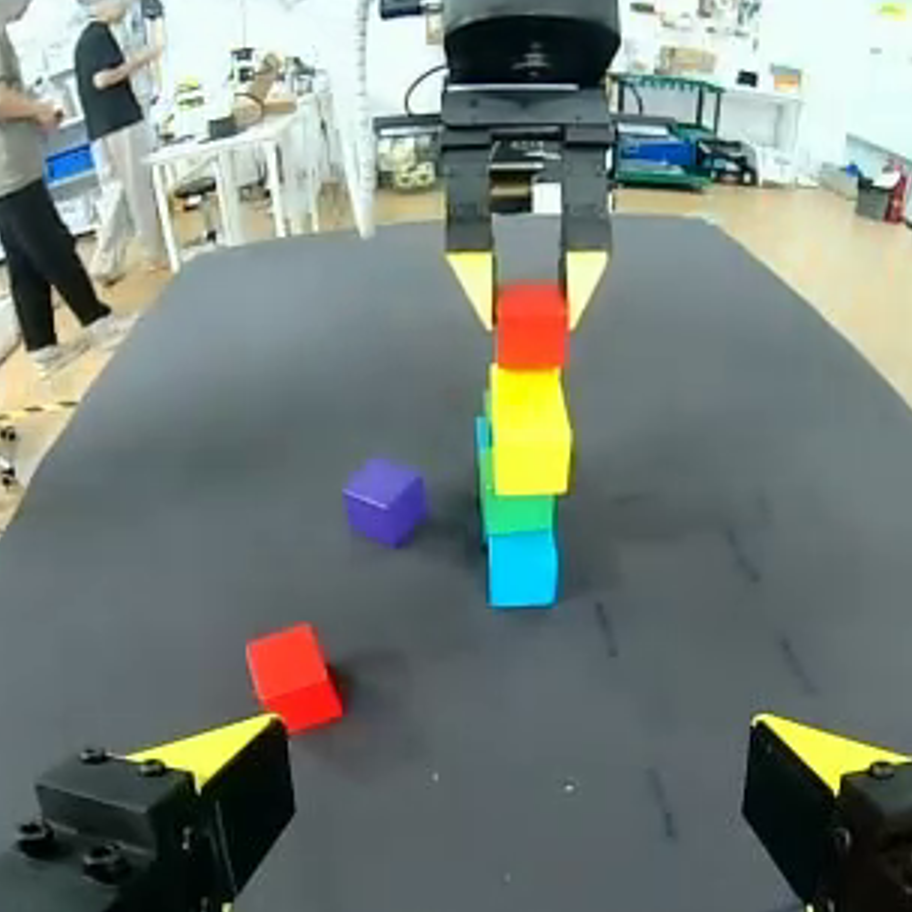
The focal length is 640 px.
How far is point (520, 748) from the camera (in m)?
0.244
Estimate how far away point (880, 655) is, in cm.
27.6
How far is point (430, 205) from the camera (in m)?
3.266
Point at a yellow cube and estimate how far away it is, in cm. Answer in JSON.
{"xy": [526, 397], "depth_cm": 26.9}
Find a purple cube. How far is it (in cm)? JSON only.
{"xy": [385, 496], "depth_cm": 31.1}
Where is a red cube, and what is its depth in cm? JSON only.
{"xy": [286, 661], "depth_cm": 23.5}
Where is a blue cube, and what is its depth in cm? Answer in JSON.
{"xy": [526, 562], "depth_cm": 28.6}
